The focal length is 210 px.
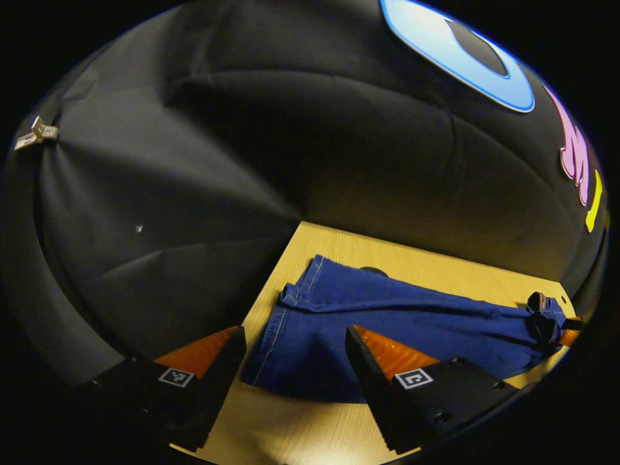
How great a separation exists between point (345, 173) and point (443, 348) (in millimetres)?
320

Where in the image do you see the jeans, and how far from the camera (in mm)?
(402,317), 224 mm

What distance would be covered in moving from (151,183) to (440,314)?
0.504 m

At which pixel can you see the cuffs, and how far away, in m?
(289,323), 0.196 m

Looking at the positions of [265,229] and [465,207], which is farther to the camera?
[265,229]

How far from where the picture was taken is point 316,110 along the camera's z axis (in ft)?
0.767

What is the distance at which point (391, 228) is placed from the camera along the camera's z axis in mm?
375

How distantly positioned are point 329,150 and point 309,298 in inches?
9.13

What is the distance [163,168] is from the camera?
261mm

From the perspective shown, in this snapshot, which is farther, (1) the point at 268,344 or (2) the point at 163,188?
(2) the point at 163,188

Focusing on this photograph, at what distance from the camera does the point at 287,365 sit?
0.150 metres

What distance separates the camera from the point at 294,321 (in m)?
0.198

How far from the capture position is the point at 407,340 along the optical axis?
193mm

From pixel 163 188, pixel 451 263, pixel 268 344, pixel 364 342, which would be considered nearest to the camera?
pixel 364 342

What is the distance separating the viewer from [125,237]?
0.262m

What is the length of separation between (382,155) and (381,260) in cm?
20.6

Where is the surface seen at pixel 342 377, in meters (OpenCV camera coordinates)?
(0.033, 0.151, 0.144)

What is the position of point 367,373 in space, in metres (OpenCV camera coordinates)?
(0.034, 0.090, 0.088)

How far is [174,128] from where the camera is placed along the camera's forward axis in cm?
24.3
